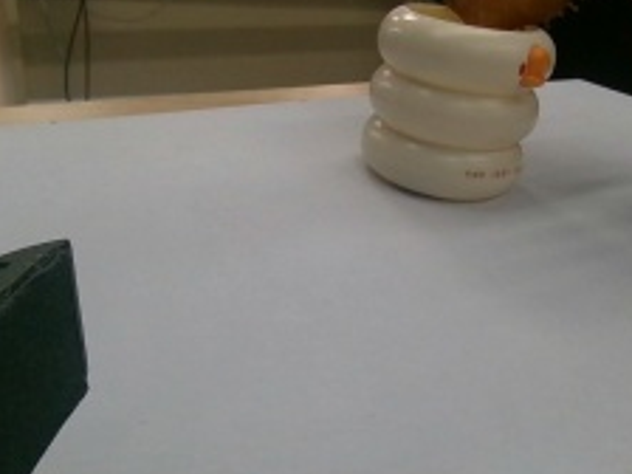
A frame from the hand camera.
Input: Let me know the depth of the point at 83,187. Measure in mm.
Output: 335 millimeters
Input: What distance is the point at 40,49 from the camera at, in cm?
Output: 146.2 centimeters
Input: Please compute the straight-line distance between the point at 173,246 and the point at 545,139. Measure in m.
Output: 0.349 meters
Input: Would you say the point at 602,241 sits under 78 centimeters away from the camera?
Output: yes
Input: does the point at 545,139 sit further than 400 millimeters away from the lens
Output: yes
